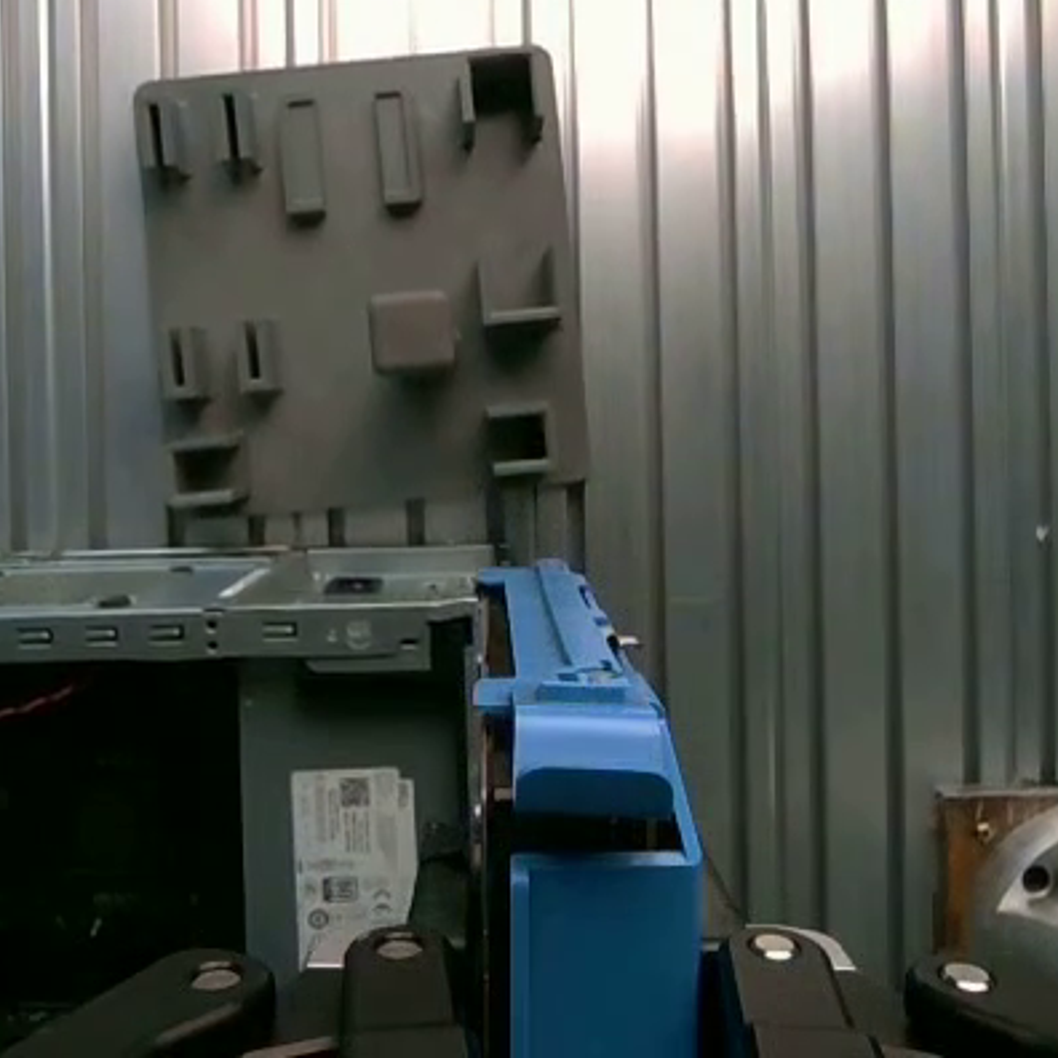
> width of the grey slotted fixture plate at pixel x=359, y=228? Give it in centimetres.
20.5 centimetres
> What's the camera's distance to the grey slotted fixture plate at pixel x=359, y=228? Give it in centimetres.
51.8 centimetres
